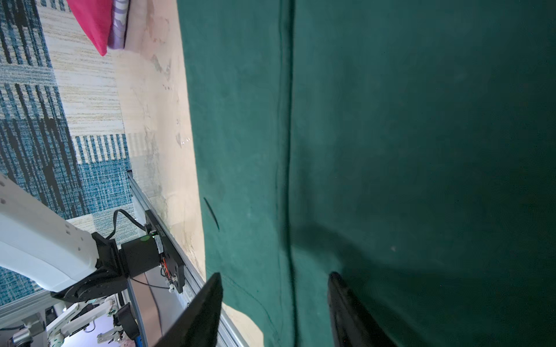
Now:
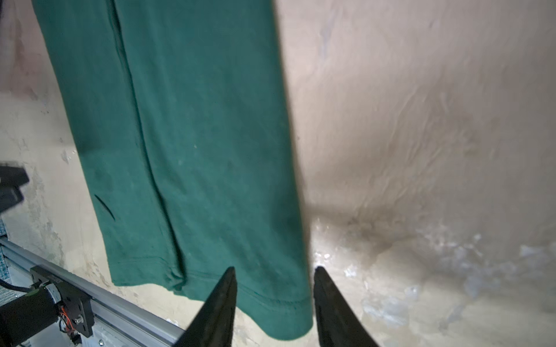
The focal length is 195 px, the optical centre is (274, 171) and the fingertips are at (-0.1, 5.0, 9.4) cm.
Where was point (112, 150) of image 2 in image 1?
[233, 161]
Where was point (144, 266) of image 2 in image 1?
[242, 299]
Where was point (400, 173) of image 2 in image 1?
out of view
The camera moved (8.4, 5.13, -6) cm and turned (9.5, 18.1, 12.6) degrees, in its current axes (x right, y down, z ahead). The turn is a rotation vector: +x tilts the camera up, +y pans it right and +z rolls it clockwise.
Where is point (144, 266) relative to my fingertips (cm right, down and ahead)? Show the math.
Same point in image 1: (242, 299)
Lens distortion: small
Corrected for the turn = (242, 299) rotated by (-9.5, -18.1, -12.6) degrees = (205, 380)
Disparity in y = 380 - 266 = 114 px
Pixels from centre = 380 - 171 = 209 px
Depth = (focal length · move down - pixels from centre · move ahead) / disparity = (195 · 5.13 - 209 · (-6)) / 114 = (1000.35 - (-1254)) / 114 = 2254.35 / 114 = 19.8 cm
Right of the camera ≈ -13.3 cm
Down from the camera ≈ 9.0 cm
From the fingertips = (right, down, depth) - fingertips = (-13.3, 9.0, 19.8) - (-0.1, 5.0, 9.4) = (-13.2, 4.0, 10.4) cm
Would closing now pinch that exact spot? no
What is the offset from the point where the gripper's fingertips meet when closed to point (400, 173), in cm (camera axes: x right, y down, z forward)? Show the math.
Same point in image 1: out of view, so can't triangulate
Depth by eye ≈ 10.1 cm
Right of the camera = (x - centre x) · depth / focal length = (400 - 274) · 10.1 / 195 = 6.5 cm
Down from the camera = (y - centre y) · depth / focal length = (173 - 171) · 10.1 / 195 = 0.1 cm
From the fingertips = (right, down, depth) - fingertips = (6.5, 0.1, 10.1) - (-0.1, 5.0, 9.4) = (6.6, -4.9, 0.7) cm
Would closing now pinch that exact spot? no
